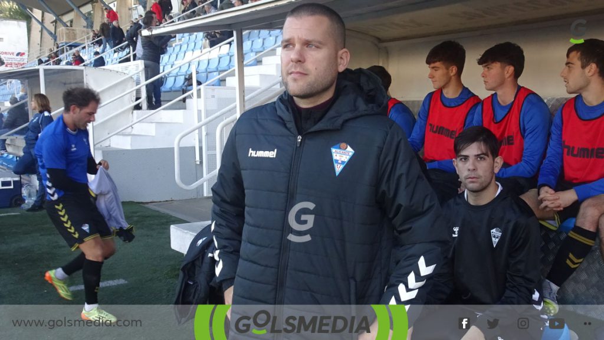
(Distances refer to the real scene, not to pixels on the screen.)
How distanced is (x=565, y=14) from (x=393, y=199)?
12.2ft

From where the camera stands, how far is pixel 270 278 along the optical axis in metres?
1.69

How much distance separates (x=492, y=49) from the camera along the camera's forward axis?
3678mm

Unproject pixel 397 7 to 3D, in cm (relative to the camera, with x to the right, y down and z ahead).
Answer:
(80, -136, 427)

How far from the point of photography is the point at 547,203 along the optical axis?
301cm

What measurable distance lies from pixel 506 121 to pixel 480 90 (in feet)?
6.05

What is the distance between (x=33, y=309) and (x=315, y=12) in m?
3.71

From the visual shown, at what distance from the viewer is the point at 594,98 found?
3.19 meters

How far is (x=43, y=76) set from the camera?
33.3 feet

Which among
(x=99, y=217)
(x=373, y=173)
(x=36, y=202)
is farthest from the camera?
(x=36, y=202)

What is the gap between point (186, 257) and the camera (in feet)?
10.0

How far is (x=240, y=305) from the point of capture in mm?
1747

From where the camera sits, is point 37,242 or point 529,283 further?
point 37,242

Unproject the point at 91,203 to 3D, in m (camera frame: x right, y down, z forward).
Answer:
(-1.65, 0.26, 3.99)

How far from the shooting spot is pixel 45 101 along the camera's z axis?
8266 mm

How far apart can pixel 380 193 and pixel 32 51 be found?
3783 cm

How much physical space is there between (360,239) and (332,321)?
282mm

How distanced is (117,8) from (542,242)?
24.9 m

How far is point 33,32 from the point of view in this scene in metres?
35.3

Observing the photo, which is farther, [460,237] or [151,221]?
[151,221]

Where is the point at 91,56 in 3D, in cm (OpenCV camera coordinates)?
(-841, -453, 2028)

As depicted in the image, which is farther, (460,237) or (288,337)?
(460,237)

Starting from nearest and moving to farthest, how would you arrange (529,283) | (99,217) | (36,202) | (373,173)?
(373,173)
(529,283)
(99,217)
(36,202)
